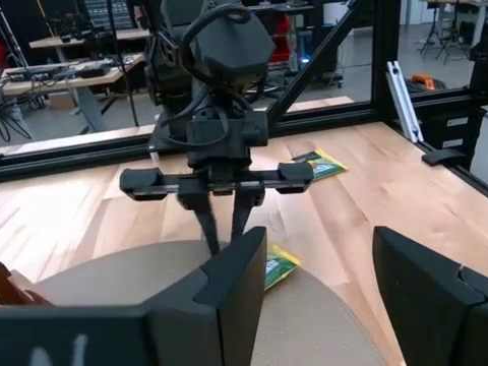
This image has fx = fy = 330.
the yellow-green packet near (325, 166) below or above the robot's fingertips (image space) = above
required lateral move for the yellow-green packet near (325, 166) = right
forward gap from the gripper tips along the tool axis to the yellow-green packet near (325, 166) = 14.3 inches
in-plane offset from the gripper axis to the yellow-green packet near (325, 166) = 1.5 inches to the right, then 3.2 inches down
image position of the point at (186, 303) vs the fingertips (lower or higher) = lower
